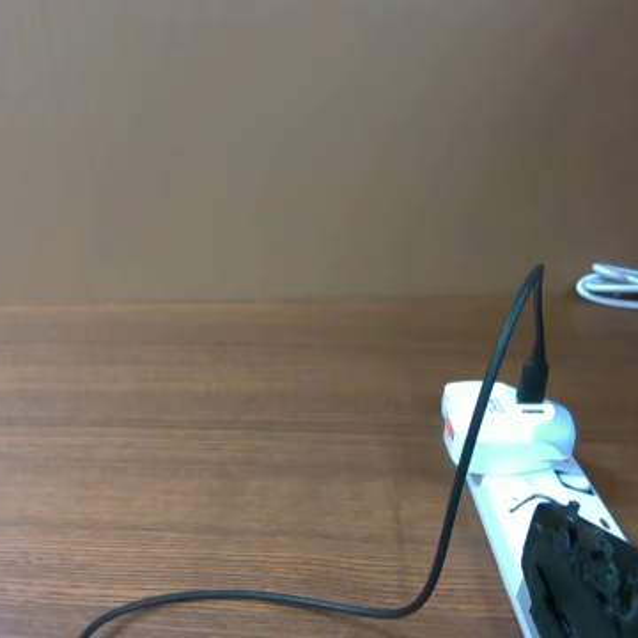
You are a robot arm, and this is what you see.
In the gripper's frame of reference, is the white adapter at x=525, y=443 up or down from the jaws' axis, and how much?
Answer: The gripper should go 128 mm down.
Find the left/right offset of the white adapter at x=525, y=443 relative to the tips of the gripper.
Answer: From here, 155 mm to the right.
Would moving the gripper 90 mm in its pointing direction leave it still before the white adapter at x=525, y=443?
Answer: yes
